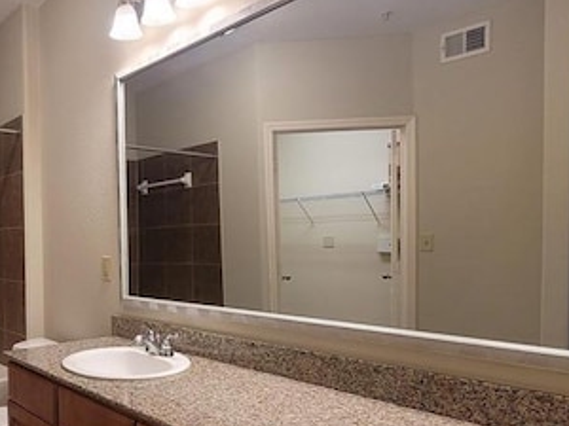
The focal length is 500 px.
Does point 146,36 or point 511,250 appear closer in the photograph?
point 511,250

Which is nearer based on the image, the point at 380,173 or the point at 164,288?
the point at 380,173

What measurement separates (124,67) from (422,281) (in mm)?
1485

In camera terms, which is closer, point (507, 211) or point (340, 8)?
point (507, 211)

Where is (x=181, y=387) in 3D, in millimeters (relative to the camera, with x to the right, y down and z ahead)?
(-291, 492, 1333)

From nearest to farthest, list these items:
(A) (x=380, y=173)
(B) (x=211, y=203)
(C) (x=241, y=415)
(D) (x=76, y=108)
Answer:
(C) (x=241, y=415) < (A) (x=380, y=173) < (B) (x=211, y=203) < (D) (x=76, y=108)

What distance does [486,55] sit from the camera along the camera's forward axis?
130 cm

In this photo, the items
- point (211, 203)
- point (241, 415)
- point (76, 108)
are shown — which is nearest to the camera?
point (241, 415)

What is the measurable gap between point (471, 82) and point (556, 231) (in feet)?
1.26

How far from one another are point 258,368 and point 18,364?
2.82 ft

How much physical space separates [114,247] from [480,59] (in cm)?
149

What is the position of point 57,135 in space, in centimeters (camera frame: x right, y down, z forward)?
(-118, -41, 245)

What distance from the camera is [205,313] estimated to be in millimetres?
1745

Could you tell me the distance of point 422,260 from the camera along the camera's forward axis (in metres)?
1.34

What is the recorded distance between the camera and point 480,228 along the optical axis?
1274mm

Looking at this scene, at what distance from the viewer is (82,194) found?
90.0 inches

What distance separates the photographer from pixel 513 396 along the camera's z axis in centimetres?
114

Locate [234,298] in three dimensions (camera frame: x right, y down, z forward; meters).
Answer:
(-0.18, 0.29, 1.68)

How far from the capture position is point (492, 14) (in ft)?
4.23

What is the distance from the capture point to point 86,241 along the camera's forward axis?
2.26 meters

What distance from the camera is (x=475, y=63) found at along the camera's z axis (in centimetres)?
131

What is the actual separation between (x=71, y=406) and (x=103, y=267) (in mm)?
912

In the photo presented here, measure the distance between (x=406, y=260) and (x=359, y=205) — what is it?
0.20 m
